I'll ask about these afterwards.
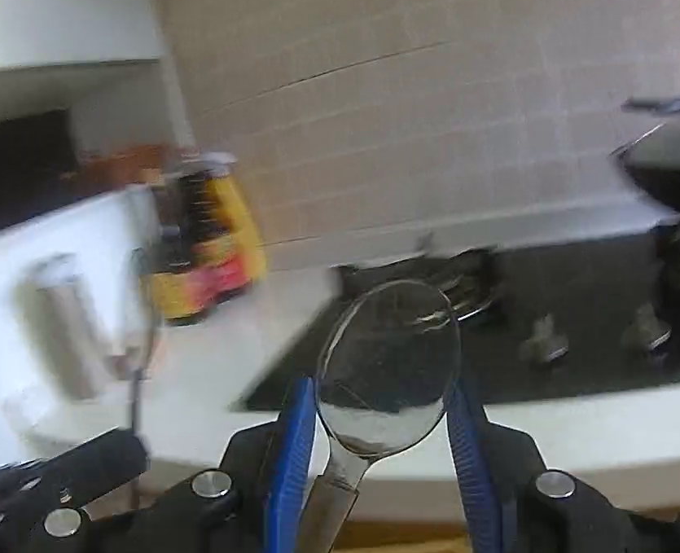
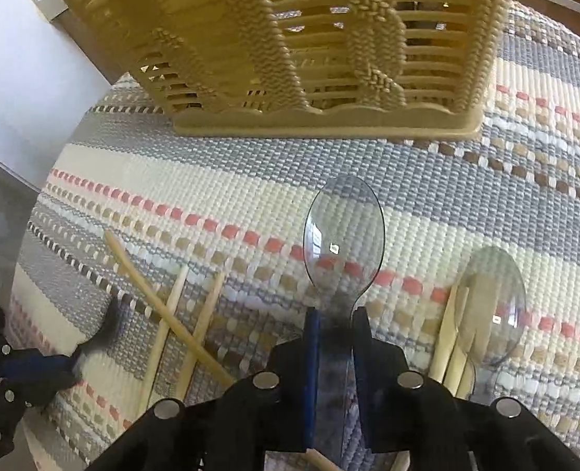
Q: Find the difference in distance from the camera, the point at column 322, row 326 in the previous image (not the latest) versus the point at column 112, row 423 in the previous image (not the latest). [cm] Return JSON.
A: {"value_cm": 11.8}
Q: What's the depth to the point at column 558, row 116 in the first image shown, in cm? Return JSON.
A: {"value_cm": 75.6}
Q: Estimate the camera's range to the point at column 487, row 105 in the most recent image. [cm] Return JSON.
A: {"value_cm": 14.1}
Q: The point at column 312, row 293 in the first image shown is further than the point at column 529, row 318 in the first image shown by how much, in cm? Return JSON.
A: {"value_cm": 29.9}
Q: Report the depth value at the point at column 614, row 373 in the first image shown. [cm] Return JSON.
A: {"value_cm": 39.0}
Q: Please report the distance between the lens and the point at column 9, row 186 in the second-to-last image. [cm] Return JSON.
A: {"value_cm": 92.7}
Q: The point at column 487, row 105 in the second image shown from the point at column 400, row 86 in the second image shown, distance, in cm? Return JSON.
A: {"value_cm": 6.4}
